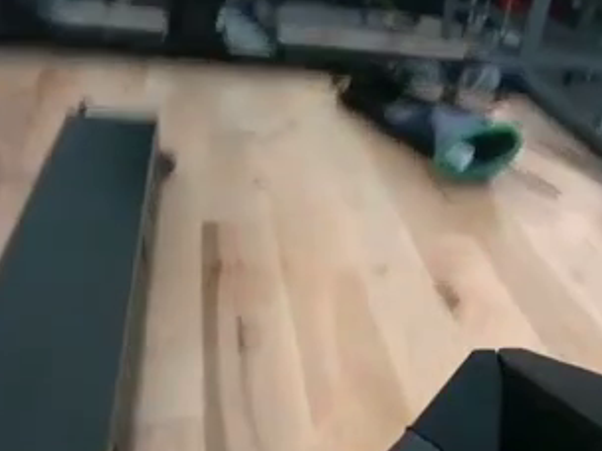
The camera is separated from point x=153, y=58 by 701 millimeters.
The camera sees point x=206, y=155 at a depth of 513 millimeters.
In this image, the depth of point x=92, y=86 is roughly 618 millimeters.
The range from the camera to point x=551, y=234 is 444 millimeters.
